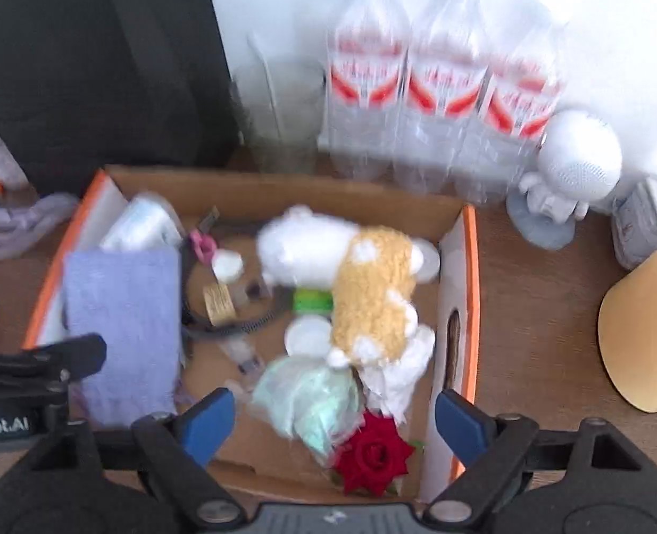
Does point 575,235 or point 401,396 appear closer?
point 401,396

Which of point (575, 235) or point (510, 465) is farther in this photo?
point (575, 235)

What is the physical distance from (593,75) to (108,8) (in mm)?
377

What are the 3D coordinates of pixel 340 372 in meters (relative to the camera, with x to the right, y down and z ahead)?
(0.008, 0.069, 0.254)

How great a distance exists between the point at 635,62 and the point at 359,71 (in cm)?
24.5

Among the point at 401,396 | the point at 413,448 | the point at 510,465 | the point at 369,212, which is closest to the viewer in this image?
the point at 510,465

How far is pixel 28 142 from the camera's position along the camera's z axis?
0.32 m

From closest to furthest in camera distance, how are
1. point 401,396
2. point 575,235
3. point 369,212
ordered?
1. point 401,396
2. point 369,212
3. point 575,235

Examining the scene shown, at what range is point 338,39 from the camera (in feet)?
0.87

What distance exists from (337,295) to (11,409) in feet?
0.69

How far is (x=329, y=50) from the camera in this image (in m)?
0.28

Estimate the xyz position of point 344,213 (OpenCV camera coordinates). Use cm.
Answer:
(1.4, -4.5, 33.0)

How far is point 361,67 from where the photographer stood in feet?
0.90

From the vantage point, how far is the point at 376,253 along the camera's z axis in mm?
270

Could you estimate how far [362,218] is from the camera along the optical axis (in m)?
0.33

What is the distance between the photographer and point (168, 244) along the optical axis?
1.032 feet

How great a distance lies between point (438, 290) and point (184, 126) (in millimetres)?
261

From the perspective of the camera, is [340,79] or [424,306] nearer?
[340,79]

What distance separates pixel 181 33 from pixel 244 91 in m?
0.09

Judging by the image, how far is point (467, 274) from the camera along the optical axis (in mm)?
273

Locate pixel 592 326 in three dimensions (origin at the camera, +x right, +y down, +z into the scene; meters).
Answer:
(0.255, 0.052, 0.319)

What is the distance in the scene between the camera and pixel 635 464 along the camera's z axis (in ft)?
0.19

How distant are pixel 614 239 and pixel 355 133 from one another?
0.31 meters
